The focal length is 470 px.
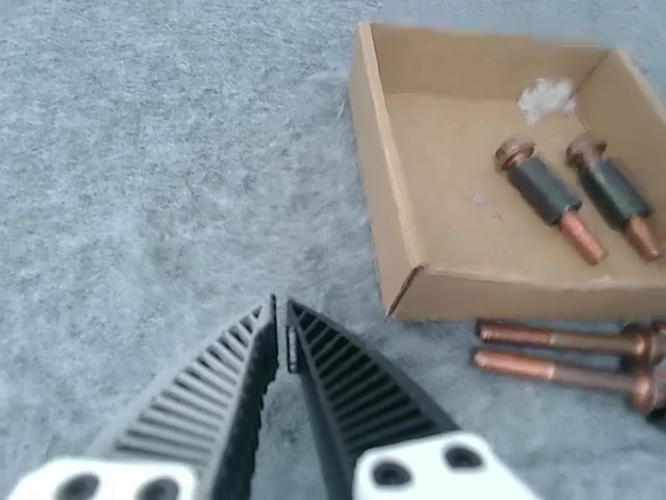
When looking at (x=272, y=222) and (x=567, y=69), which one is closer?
(x=272, y=222)

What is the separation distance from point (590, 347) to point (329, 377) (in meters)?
0.14

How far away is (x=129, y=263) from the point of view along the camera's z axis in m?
0.20

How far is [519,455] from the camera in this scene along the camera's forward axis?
174 mm

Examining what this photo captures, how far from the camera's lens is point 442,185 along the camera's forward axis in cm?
24.3

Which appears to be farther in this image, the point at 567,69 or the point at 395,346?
the point at 567,69

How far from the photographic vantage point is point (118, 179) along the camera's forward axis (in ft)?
0.73

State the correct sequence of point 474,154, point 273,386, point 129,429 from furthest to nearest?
point 474,154 > point 273,386 > point 129,429

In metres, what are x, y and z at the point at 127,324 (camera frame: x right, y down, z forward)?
(-0.080, 0.029, 0.184)

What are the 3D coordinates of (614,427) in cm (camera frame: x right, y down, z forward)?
(11.1, 7.0, 18.5)

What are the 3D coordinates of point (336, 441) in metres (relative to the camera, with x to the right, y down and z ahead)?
(0.001, 0.034, 0.084)

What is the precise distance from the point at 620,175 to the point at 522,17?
179 mm

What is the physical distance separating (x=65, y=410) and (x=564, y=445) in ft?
0.60

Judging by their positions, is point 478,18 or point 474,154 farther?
point 478,18

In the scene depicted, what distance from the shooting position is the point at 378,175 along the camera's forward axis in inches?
8.04

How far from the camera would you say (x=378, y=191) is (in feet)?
0.67

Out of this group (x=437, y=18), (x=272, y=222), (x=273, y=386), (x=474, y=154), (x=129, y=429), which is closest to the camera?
(x=129, y=429)

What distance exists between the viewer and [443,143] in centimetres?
26.2

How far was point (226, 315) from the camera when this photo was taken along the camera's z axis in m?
0.19

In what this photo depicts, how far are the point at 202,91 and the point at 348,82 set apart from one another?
86mm

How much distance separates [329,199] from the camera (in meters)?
0.23

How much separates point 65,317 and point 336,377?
133 mm

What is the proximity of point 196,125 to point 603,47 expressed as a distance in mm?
234
